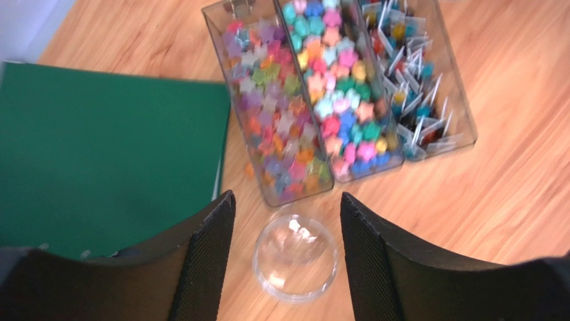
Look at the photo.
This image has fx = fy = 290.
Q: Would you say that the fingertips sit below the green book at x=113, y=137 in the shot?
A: Yes.
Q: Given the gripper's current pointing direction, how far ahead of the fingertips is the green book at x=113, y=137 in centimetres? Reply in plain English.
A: 16.9 cm ahead.
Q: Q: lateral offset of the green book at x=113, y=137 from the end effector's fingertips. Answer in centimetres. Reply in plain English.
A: Close to 21.8 cm left.
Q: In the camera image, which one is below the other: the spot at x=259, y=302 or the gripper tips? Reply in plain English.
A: In the camera image, the spot at x=259, y=302 is below the gripper tips.
